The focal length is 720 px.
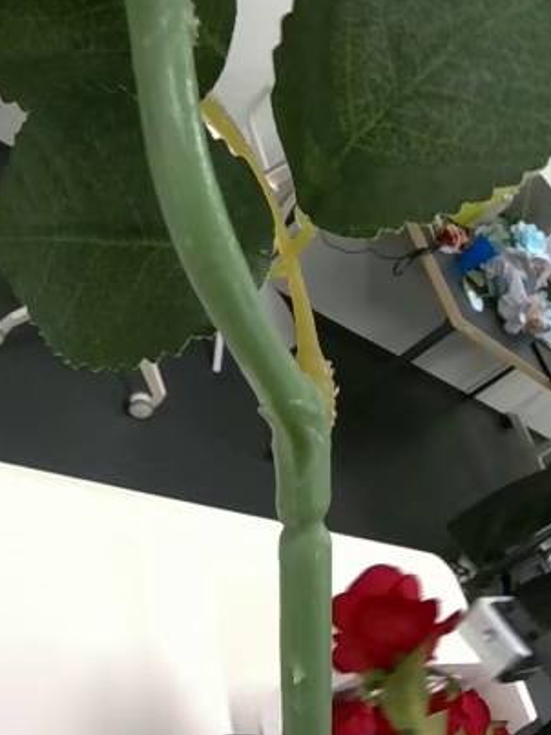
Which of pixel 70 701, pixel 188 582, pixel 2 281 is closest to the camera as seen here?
pixel 70 701

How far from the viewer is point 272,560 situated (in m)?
0.710

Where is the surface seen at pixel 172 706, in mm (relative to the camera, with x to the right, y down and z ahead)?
(-78, 257, 532)

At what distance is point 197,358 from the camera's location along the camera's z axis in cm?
218.7

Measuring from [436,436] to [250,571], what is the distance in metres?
2.553

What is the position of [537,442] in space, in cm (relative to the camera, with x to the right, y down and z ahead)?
(151.7, 43.6, 406.1)

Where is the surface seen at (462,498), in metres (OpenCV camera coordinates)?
(0.783, 0.552, 2.942)

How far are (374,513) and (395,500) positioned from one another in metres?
0.169

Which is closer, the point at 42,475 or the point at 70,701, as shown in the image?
the point at 70,701

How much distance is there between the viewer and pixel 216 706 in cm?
55.8

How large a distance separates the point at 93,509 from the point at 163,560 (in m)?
0.074

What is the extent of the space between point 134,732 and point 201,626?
115 millimetres

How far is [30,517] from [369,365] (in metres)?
2.572

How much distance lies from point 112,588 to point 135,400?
126.5 centimetres

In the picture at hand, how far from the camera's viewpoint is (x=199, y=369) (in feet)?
7.095

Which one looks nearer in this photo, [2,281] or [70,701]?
[70,701]

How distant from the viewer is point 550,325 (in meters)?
2.191

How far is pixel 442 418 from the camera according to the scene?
10.832 feet

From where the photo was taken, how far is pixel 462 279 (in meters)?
2.039

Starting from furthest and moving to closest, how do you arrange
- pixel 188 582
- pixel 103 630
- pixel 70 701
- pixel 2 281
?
1. pixel 2 281
2. pixel 188 582
3. pixel 103 630
4. pixel 70 701

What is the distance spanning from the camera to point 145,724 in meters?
0.507

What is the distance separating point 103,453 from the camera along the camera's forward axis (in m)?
1.683

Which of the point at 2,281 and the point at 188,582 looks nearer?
the point at 188,582
